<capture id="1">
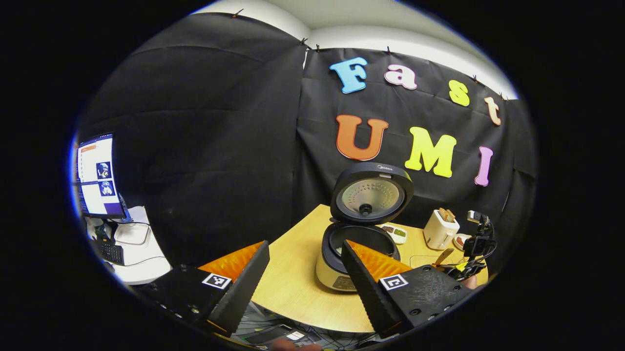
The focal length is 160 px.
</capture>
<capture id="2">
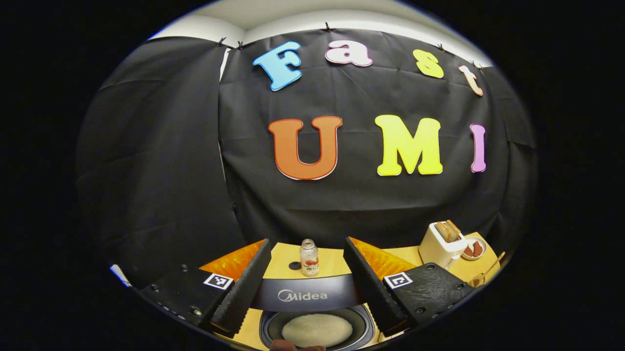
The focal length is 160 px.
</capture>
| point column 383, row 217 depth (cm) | 63 |
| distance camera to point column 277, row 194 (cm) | 69 |
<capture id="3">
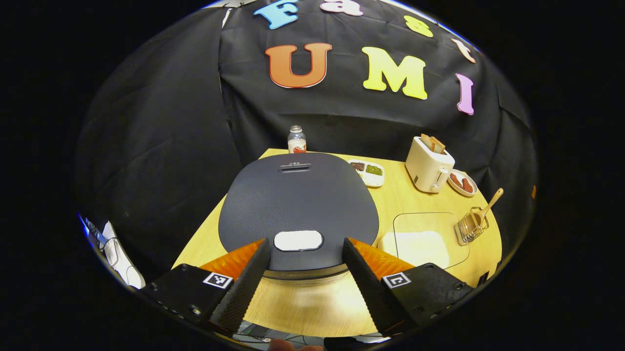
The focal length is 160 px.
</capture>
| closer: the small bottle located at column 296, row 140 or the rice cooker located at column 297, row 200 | rice cooker |
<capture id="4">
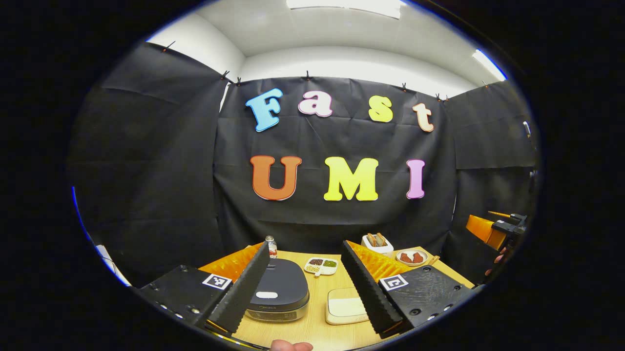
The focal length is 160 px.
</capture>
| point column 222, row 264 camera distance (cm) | 8 |
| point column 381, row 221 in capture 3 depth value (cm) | 37 |
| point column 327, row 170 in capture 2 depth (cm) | 64 |
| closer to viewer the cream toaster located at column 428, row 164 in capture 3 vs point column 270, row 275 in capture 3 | point column 270, row 275 in capture 3 |
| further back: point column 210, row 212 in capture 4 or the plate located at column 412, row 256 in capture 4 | point column 210, row 212 in capture 4 |
